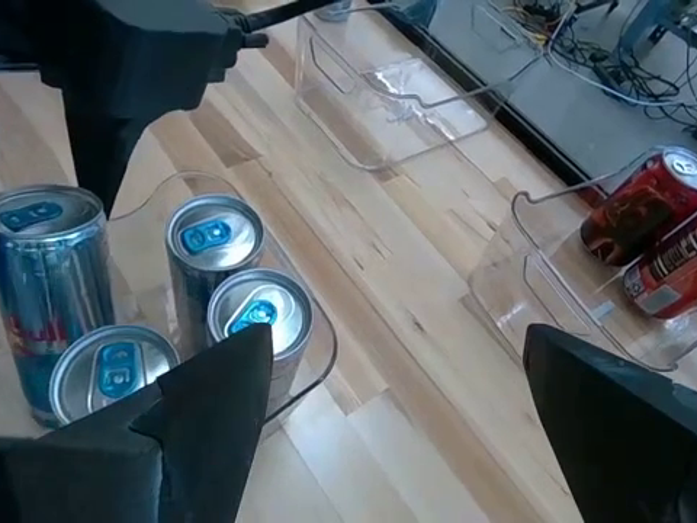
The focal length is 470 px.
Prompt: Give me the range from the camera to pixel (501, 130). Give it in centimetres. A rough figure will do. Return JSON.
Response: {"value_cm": 61}

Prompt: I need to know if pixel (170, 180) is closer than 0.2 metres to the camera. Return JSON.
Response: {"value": false}

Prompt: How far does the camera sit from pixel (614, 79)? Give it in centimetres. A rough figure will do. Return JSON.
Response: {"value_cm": 260}

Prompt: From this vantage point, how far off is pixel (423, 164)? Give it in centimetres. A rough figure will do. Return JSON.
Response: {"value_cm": 54}

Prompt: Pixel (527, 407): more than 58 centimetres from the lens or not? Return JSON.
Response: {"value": false}

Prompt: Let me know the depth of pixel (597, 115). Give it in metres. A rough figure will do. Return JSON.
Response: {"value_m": 2.35}

